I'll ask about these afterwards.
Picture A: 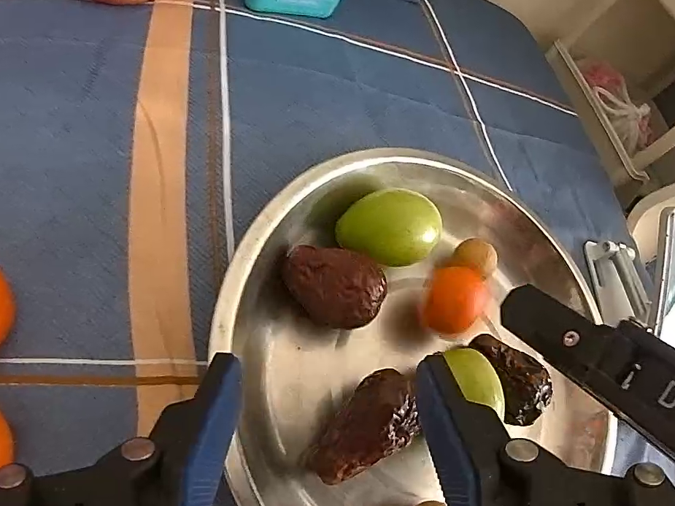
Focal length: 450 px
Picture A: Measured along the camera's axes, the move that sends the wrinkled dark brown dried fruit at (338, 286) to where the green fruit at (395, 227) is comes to 3 centimetres to the right, 2 centimetres up and 2 centimetres forward.
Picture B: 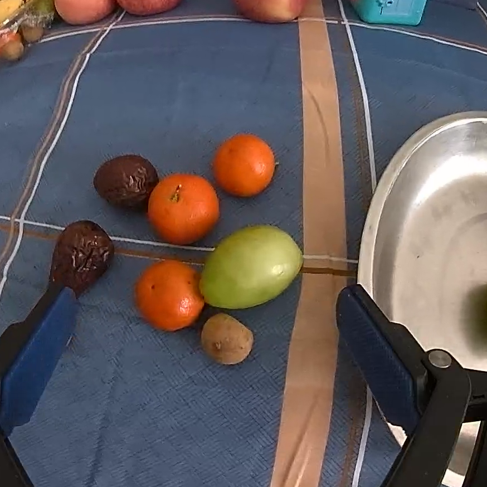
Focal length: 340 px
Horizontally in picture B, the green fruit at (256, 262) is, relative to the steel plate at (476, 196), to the left.
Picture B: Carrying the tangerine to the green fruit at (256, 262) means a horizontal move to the right in the frame.
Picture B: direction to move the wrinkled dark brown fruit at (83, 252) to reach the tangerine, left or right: right
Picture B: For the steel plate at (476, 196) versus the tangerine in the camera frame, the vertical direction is up.
